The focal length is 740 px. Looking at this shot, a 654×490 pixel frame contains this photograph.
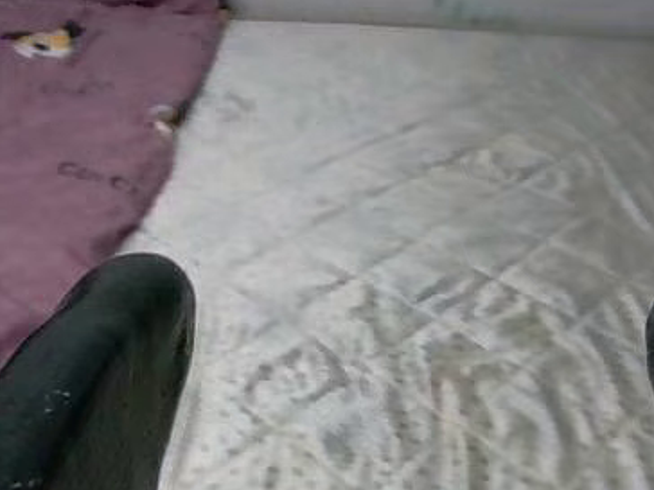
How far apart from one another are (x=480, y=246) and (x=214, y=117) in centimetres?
44.6

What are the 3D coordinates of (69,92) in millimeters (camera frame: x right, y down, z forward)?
(-347, -205, 1012)

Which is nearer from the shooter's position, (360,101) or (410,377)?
(410,377)

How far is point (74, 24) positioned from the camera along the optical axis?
120.9 centimetres

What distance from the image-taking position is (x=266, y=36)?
131.4cm

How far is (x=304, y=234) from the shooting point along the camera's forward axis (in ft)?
2.605

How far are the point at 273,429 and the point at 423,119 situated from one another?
60.9 cm

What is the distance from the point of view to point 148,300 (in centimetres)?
8.7

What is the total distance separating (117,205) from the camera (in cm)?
79.2

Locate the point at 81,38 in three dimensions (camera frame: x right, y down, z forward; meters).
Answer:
(-0.380, -0.321, 1.167)

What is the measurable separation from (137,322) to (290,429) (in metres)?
0.504

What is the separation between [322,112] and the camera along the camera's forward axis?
3.464ft

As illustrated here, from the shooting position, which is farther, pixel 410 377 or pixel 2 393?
pixel 410 377

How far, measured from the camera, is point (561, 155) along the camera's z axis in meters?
0.973

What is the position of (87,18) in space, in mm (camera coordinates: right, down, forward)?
(-390, -369, 1226)

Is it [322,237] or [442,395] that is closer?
[442,395]

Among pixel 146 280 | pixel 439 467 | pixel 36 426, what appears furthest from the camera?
pixel 439 467

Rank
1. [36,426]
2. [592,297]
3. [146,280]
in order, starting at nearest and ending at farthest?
[36,426] → [146,280] → [592,297]

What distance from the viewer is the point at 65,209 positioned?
2.531 feet

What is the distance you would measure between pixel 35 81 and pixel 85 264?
448 millimetres

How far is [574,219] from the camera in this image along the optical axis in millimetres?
832

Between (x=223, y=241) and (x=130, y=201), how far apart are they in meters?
0.115

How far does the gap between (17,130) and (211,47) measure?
0.393m
